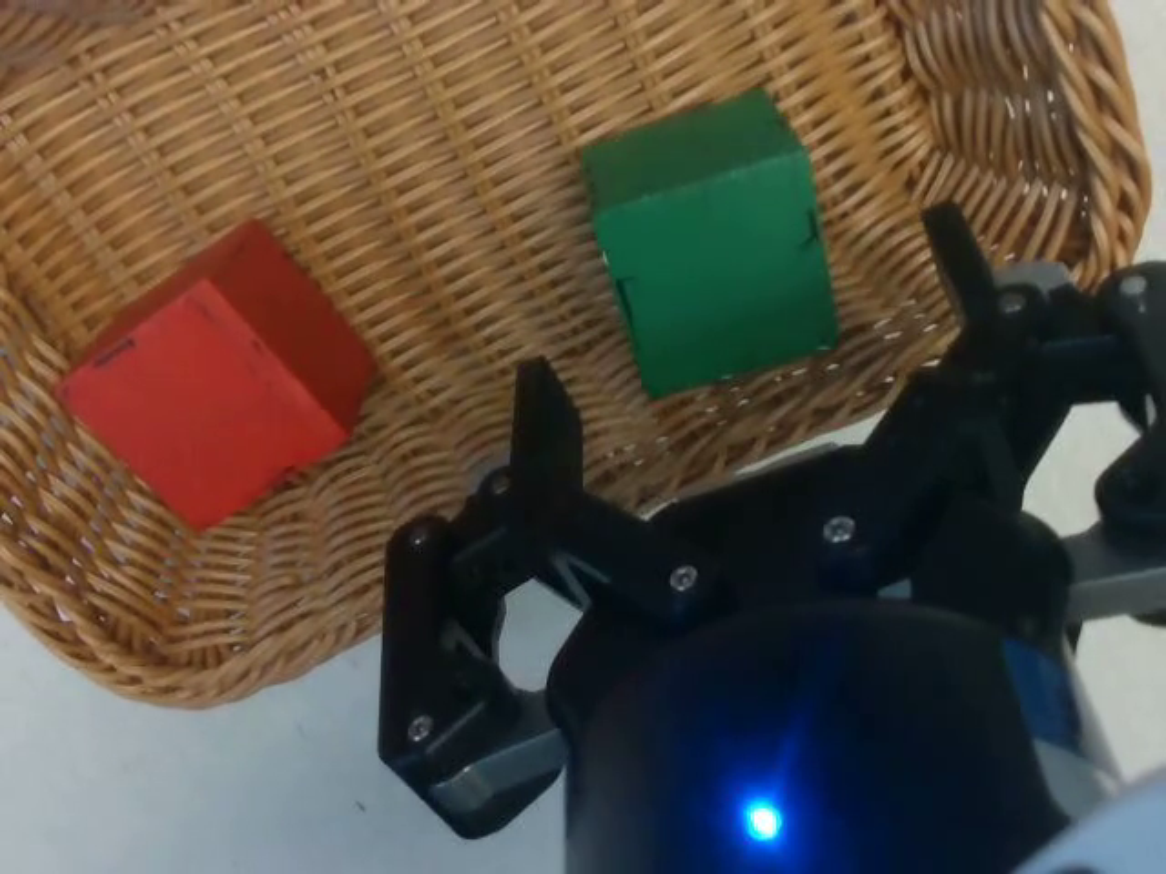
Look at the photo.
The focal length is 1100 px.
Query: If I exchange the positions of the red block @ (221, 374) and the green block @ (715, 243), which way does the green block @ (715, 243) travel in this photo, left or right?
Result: left
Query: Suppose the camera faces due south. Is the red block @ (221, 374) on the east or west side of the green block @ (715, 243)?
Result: east
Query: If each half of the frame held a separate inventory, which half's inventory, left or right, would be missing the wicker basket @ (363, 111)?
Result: right
